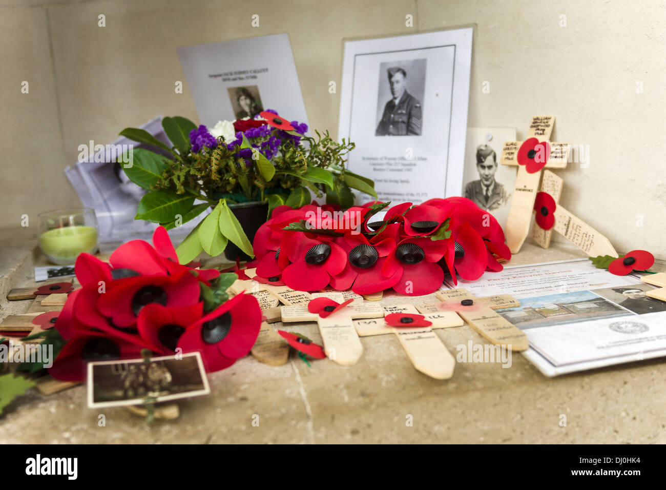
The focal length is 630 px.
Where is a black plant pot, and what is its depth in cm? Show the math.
Location: (248, 224)
Endpoints: (232, 261), (256, 201)
Size in the image = √((256 − 232)² + (261 − 201)²) = 65 px
True size ≈ 8.9 cm
Distance = focal length × true size ÷ size in the image = 630 × 8.9 ÷ 65 = 86.3 cm
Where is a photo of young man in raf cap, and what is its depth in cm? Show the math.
Location: (400, 108)
Endpoints: (399, 66), (400, 135)
Size in the image = √((400 − 399)² + (135 − 66)²) = 69 px
True size ≈ 10.5 cm
Distance = focal length × true size ÷ size in the image = 630 × 10.5 ÷ 69 = 95.9 cm
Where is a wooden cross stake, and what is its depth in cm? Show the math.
Location: (528, 179)
Endpoints: (512, 252), (546, 116)
Size in the image = √((546 − 512)² + (252 − 116)²) = 140 px
True size ≈ 19.8 cm
Distance = focal length × true size ÷ size in the image = 630 × 19.8 ÷ 140 = 89.1 cm
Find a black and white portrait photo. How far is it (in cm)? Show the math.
Location: (488, 171)
Endpoints: (483, 128), (502, 226)
Size in the image = √((502 − 483)² + (226 − 128)²) = 100 px
True size ≈ 14.7 cm
Distance = focal length × true size ÷ size in the image = 630 × 14.7 ÷ 100 = 92.6 cm
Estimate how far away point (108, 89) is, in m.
1.080
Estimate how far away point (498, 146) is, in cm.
92.2
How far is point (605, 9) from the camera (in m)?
0.807
